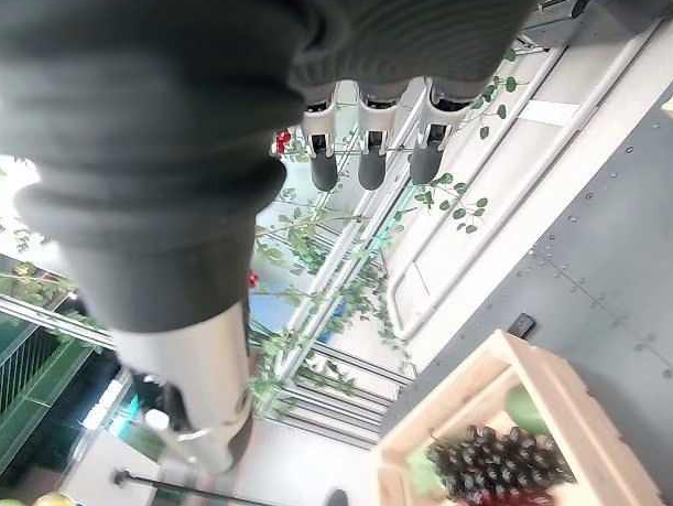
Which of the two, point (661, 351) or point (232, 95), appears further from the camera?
point (661, 351)

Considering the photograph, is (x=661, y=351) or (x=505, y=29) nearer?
(x=505, y=29)

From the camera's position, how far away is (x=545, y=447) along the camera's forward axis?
40.4cm

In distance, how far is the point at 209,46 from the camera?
0.05 meters

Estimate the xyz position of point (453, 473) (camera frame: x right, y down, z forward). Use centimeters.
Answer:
(16.3, 30.9, 48.0)

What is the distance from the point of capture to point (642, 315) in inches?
15.75

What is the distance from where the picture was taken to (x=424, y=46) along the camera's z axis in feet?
0.26

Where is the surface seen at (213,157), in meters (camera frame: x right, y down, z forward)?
(-0.019, -0.014, 0.052)

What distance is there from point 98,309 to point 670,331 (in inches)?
19.67

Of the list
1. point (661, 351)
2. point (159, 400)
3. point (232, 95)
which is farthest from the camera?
point (661, 351)

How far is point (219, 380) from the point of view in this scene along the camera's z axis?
0.08 meters

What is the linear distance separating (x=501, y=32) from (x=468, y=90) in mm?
28

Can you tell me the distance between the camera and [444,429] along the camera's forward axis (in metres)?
0.53

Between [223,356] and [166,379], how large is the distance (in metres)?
0.01

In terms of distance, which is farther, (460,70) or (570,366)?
(570,366)

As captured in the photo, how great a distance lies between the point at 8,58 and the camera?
1.61 inches

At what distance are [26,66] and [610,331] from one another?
545 millimetres

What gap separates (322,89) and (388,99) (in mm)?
29

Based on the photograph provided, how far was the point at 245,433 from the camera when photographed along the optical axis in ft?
0.30

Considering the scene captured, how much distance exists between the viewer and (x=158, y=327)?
62 millimetres

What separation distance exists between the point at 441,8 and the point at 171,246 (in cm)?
6.6

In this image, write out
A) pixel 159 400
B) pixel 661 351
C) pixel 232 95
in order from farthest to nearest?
pixel 661 351 > pixel 159 400 > pixel 232 95

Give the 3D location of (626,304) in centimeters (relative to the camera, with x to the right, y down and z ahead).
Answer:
(34.5, 6.2, 42.4)
